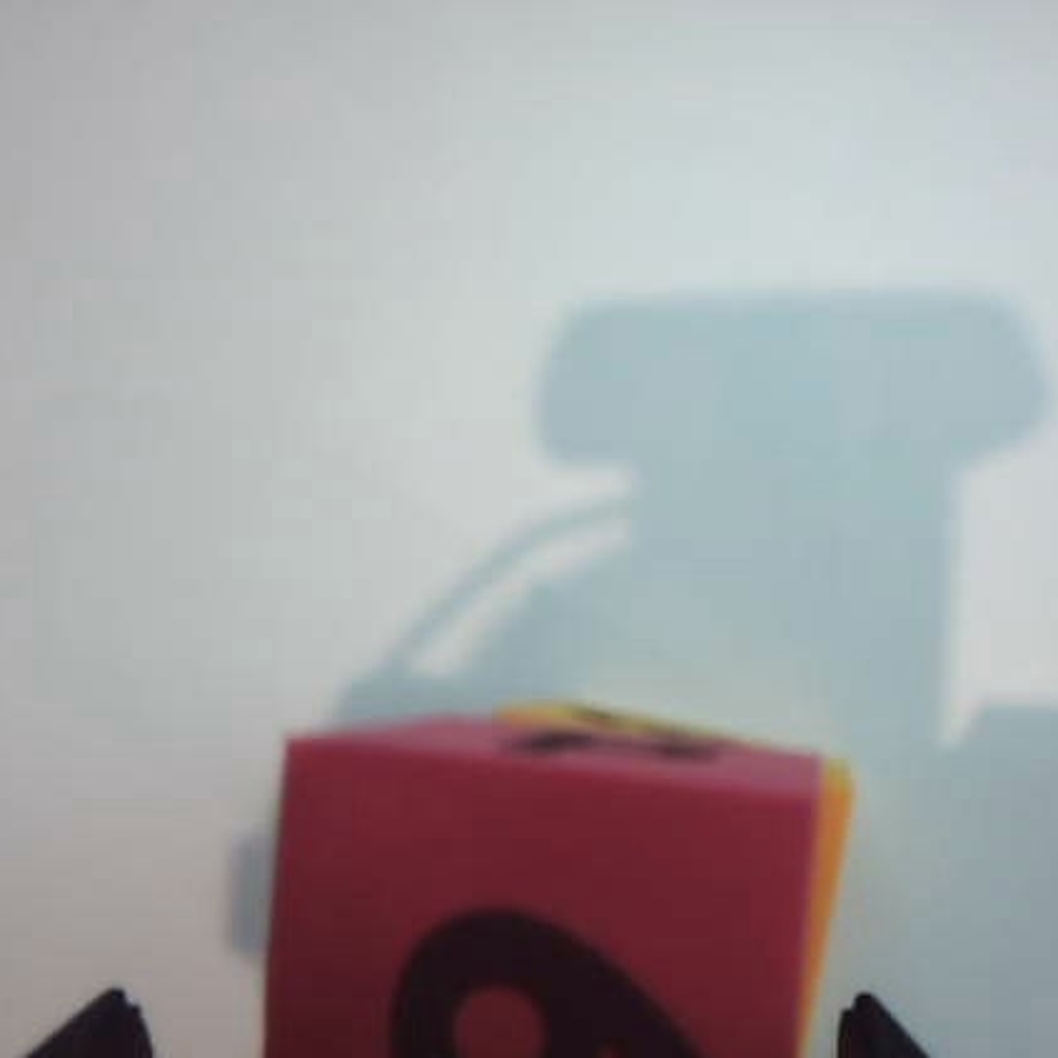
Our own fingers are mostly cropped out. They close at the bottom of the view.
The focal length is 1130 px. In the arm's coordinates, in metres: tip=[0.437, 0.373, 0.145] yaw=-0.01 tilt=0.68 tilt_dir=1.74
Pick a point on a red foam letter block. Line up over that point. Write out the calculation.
Red foam letter block: at (537, 929)
Spot straight below the gripper: (502, 1034)
Error right in the image ~ 0.003 m
Error up in the image ~ 0.009 m
Image right, in the arm's axes = (cos(yaw), sin(yaw)) = (cos(-0.01), sin(-0.01)) = (1.000, -0.010)
Image up, in the arm's axes = (-sin(yaw), cos(yaw)) = (0.010, 1.000)
Move = error right * image right + error up * image up = 0.003 * (1.000, -0.010) + 0.009 * (0.010, 1.000) = (0.003, 0.009) m
Target = tip + move = (0.437, 0.373) + (0.003, 0.009) = (0.440, 0.382) m
Length of the move = sqrt(0.003**2 + 0.009**2) = 0.009 m
Already lined up (within 0.02 m)? 0.009 < 0.02, so yes
